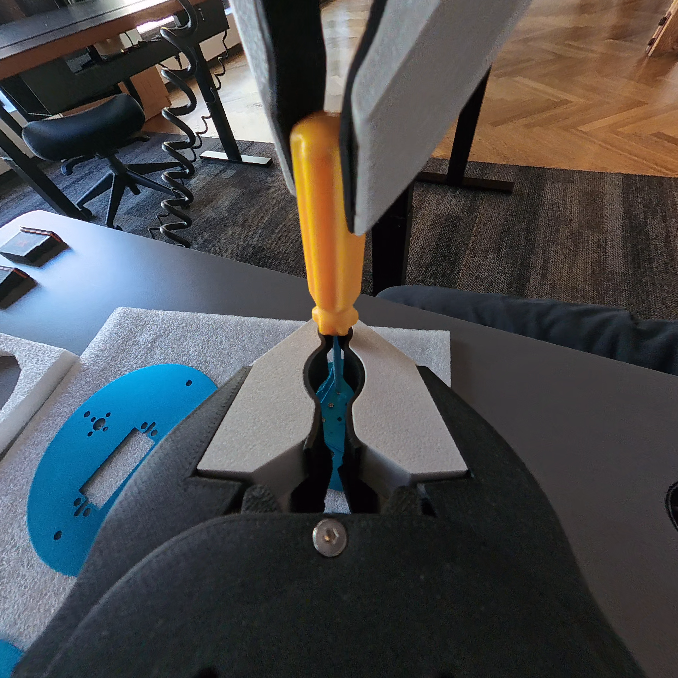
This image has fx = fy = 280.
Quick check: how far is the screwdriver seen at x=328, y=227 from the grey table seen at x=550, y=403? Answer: around 0.172 m
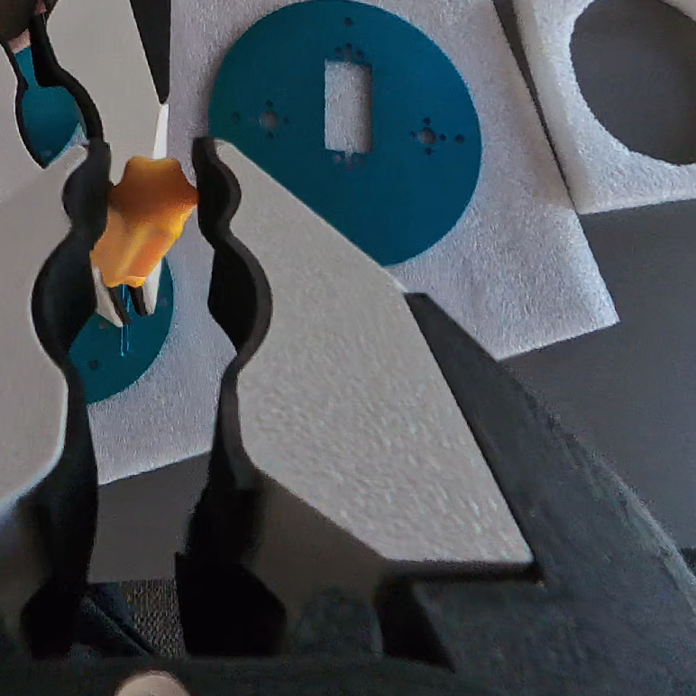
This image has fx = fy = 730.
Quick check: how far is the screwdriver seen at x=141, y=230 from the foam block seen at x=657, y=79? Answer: around 0.318 m
